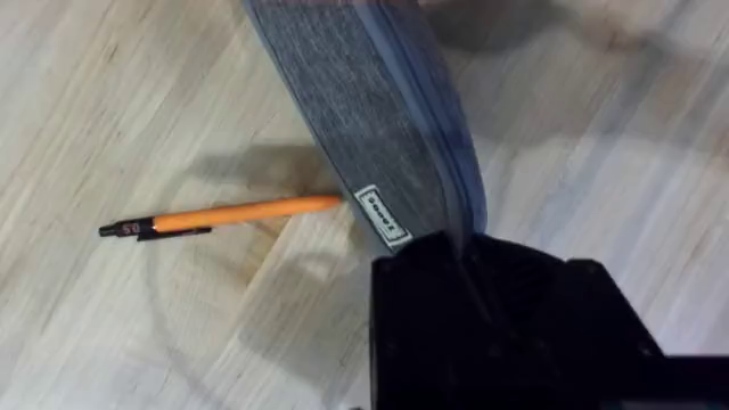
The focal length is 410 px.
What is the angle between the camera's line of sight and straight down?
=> 5°.
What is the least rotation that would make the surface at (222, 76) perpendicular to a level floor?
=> 90°.
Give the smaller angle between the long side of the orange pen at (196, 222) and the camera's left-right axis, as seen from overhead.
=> 7°.
